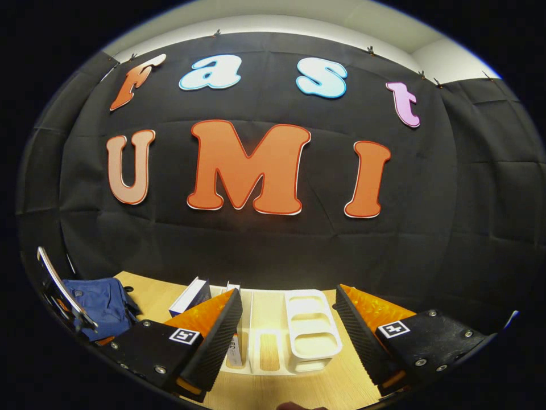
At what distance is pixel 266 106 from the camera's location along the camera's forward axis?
480 mm

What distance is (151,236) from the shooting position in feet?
1.855

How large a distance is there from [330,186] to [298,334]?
451 mm

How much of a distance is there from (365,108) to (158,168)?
2.380 ft

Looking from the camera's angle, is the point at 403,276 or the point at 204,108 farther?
the point at 403,276

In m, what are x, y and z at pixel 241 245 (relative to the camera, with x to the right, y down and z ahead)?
(-0.103, 0.149, 0.574)

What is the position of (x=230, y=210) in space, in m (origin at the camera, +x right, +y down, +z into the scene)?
(-0.129, 0.020, 0.538)

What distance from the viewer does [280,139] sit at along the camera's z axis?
0.488 m

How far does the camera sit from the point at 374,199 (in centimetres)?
53.9

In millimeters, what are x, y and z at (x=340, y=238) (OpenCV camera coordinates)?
(224, 127, 571)

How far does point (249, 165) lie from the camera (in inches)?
19.69

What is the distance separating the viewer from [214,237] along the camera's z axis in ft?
1.845

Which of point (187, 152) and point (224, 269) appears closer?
point (187, 152)

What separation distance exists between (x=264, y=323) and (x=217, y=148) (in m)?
0.569

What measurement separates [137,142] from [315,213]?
0.664m

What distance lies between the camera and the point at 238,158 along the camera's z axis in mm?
495

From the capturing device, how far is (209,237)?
22.11 inches

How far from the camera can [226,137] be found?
1.581 ft

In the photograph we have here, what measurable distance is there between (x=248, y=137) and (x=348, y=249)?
0.523 metres

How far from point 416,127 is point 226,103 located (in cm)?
72.6
